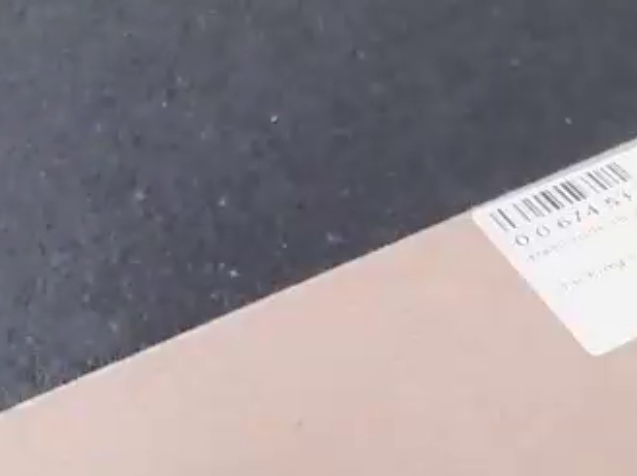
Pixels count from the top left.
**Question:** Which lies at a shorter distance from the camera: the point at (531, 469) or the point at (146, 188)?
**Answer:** The point at (531, 469)

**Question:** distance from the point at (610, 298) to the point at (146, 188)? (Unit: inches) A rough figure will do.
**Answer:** Roughly 6 inches

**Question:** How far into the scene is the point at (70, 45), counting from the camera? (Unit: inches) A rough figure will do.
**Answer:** Roughly 11 inches

